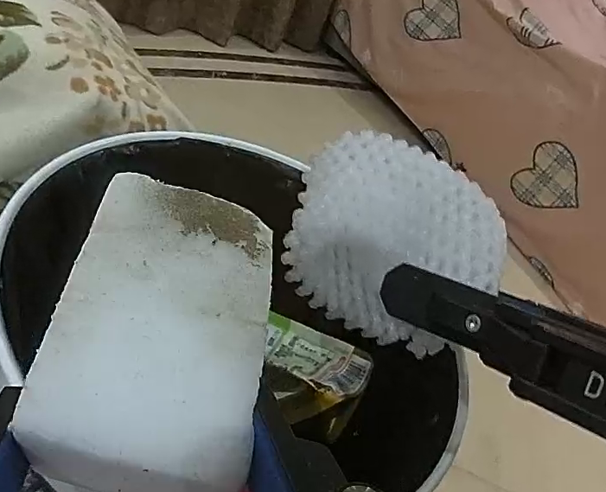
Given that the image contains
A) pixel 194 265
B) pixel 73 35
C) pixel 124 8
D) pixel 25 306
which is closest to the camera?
pixel 194 265

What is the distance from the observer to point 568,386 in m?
0.115

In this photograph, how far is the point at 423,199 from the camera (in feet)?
0.625

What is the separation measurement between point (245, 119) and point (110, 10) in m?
0.570

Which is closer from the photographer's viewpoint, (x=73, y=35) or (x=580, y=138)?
(x=73, y=35)

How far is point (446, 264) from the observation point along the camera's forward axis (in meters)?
0.185

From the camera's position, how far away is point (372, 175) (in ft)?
0.626

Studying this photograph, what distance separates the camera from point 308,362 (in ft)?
0.890

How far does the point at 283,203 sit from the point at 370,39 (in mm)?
1586

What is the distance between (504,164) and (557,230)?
23.4 cm

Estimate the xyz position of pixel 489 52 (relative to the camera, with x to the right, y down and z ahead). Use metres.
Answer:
(0.564, -0.530, 1.391)

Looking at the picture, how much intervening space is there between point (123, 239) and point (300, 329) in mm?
178

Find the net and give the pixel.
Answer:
(395, 239)

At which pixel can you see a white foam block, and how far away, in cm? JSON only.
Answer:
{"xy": [157, 335], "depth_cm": 10.7}

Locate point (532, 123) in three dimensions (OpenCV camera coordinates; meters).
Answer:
(0.652, -0.325, 1.353)

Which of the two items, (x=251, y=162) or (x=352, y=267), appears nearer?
(x=352, y=267)

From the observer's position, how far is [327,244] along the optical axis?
189 mm

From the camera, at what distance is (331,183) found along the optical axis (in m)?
0.190

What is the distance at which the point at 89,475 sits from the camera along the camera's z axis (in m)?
0.090
